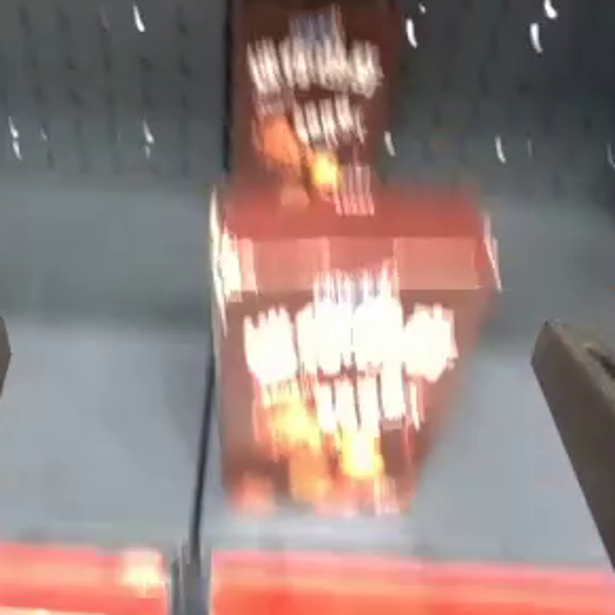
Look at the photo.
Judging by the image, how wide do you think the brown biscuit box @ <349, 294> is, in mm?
Roughly 99 mm.

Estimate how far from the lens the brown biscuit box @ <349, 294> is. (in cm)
Roughly 24 cm.

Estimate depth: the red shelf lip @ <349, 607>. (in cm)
Roughly 33 cm.

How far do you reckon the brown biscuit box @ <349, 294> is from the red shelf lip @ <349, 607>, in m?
Roughly 0.17 m.

